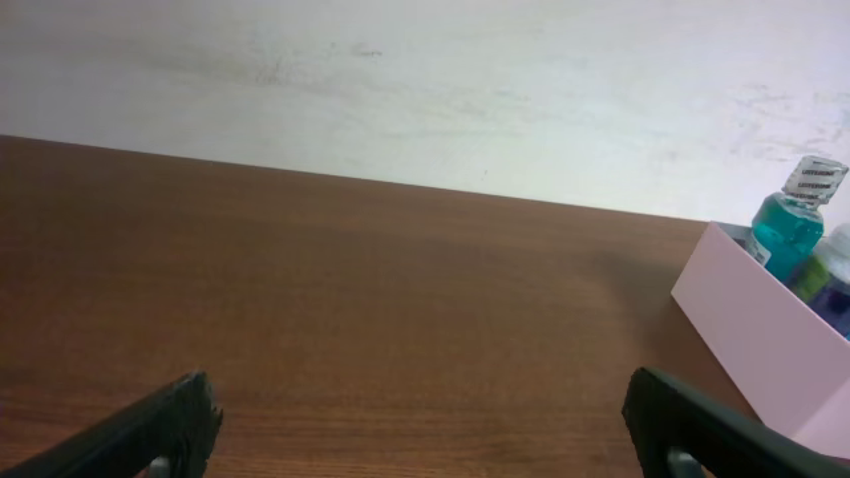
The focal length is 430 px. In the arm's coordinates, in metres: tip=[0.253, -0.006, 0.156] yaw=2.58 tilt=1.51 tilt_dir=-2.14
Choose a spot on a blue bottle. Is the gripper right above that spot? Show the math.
Blue bottle: at (786, 234)
Going straight down, the gripper lands: below the image
Offset right in the image ~ 0.324 m
Offset up in the image ~ 0.256 m
Image right, in the arm's axes = (cos(yaw), sin(yaw)) = (cos(2.58), sin(2.58)) = (-0.846, 0.533)
Image up, in the arm's axes = (-sin(yaw), cos(yaw)) = (-0.533, -0.846)
Move = offset right * image right + offset up * image up = 0.324 * (-0.846, 0.533) + 0.256 * (-0.533, -0.846) = (-0.411, -0.044) m
Target = tip + move = (0.253, -0.006) + (-0.411, -0.044) = (-0.158, -0.050) m
Length of the move = sqrt((-0.411)**2 + (-0.044)**2) = 0.413 m
Lined up (within 0.02 m)? 0.413 >= 0.02, so no
